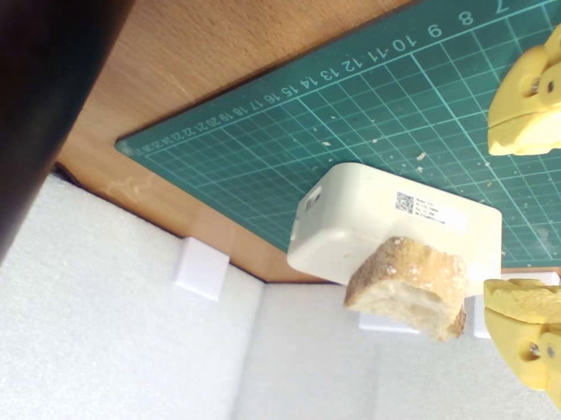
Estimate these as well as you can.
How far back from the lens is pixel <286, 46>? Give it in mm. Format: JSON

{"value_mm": 240}

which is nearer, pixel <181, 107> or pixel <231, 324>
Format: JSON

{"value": "pixel <181, 107>"}

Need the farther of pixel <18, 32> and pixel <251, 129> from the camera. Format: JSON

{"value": "pixel <251, 129>"}

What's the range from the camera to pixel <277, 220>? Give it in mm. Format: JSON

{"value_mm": 461}

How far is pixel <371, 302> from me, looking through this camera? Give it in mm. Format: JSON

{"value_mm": 351}

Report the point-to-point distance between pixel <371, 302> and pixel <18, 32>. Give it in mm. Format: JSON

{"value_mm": 309}

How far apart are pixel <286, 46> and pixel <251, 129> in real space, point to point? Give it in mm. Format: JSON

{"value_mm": 85}

